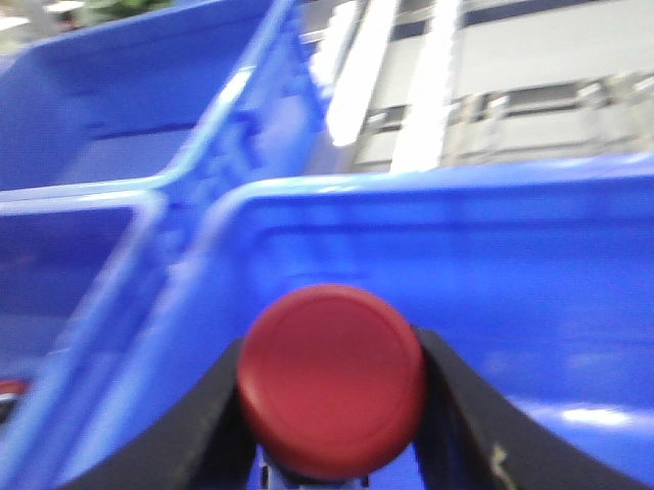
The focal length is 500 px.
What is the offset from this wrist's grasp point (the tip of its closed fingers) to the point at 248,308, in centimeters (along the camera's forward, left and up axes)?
(21.4, 5.2, -1.8)

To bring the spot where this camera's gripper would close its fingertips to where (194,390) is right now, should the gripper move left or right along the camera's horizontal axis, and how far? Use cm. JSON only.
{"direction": "left", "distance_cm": 2.6}

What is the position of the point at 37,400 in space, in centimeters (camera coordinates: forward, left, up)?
(25.4, 14.3, -8.4)

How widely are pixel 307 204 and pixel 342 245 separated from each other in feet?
0.134

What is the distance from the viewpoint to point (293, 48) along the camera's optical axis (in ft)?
1.765

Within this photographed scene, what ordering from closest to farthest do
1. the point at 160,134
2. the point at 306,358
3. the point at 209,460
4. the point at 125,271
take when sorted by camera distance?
the point at 209,460
the point at 306,358
the point at 125,271
the point at 160,134

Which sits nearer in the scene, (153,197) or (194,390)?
(194,390)

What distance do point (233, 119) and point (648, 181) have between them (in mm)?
304

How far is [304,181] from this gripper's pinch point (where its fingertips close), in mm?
203

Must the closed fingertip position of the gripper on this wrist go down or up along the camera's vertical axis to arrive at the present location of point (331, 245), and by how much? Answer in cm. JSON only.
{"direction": "up", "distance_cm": 2.4}

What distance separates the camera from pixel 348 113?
24.63 inches

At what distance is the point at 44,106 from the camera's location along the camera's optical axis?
72.3 cm

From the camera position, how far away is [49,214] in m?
0.390

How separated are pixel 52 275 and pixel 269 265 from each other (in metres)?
0.238

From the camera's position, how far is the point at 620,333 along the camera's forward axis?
0.332 meters

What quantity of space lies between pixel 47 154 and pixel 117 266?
0.517 meters

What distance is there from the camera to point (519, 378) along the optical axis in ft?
1.155

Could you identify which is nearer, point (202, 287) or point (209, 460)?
point (209, 460)

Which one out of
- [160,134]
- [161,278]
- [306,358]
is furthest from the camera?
[160,134]

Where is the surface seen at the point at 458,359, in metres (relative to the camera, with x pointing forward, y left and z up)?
(0.097, -0.026, -0.024)

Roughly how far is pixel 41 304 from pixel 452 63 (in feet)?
1.908

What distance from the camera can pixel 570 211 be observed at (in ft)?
0.865

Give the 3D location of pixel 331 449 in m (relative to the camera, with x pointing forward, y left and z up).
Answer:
(0.083, -0.001, -0.035)

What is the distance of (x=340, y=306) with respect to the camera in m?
0.099

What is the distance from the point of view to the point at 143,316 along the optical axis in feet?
1.045

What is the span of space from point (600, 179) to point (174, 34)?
54.4 cm

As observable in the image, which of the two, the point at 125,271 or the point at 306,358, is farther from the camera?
the point at 125,271
